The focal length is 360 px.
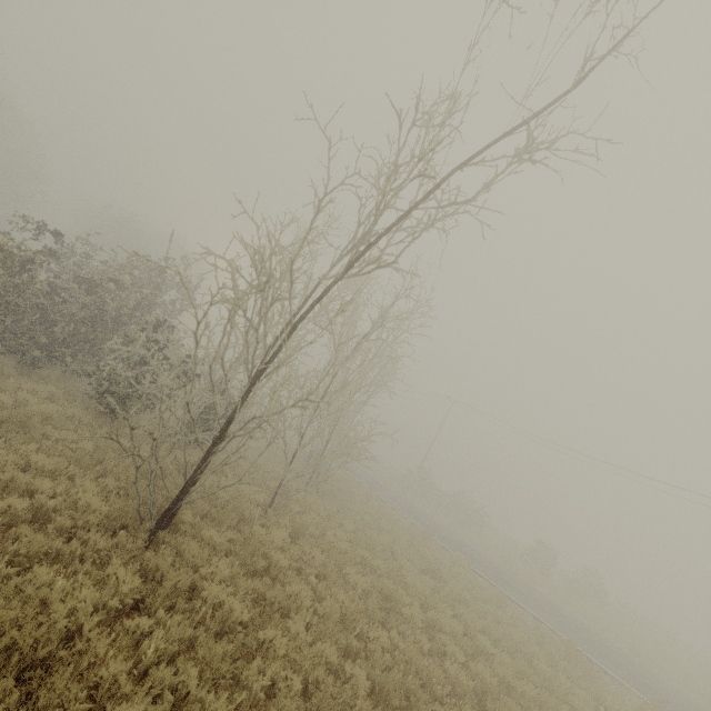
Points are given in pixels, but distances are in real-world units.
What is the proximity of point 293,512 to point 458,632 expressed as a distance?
625 centimetres

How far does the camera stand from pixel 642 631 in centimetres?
2636

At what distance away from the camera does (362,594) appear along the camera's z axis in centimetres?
959

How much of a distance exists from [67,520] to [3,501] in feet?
3.36

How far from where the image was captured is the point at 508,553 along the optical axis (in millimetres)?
31062

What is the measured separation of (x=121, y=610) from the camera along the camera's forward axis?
5.28 meters

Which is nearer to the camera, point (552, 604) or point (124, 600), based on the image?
point (124, 600)

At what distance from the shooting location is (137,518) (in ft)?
23.1

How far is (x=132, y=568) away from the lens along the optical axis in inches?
226

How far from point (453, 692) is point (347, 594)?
9.62 feet

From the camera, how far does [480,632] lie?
11016 mm

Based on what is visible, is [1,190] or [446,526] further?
[1,190]

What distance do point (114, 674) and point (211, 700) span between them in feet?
3.97

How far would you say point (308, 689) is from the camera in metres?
5.64

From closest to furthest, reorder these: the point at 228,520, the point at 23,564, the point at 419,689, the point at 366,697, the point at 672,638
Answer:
the point at 23,564 → the point at 366,697 → the point at 419,689 → the point at 228,520 → the point at 672,638

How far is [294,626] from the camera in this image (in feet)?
21.1

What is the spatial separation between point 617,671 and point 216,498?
17183mm

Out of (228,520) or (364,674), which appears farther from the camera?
(228,520)

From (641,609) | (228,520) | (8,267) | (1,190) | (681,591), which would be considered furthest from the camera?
(681,591)

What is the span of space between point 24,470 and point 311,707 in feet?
24.0

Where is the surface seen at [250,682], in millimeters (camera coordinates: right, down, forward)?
(-1382, 4307, 4680)
